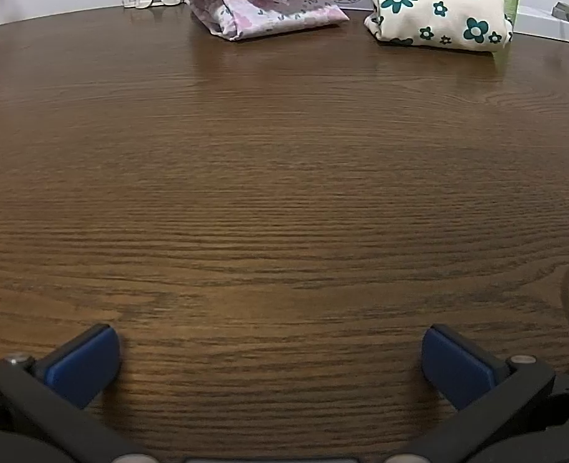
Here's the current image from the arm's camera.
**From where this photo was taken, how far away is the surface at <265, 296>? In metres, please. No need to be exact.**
It's roughly 0.17 metres from the lens.

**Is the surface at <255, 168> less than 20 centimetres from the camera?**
no

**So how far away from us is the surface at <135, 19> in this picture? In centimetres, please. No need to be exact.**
52 centimetres or so.

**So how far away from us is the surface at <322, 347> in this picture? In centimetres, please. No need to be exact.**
Depth: 15 centimetres.

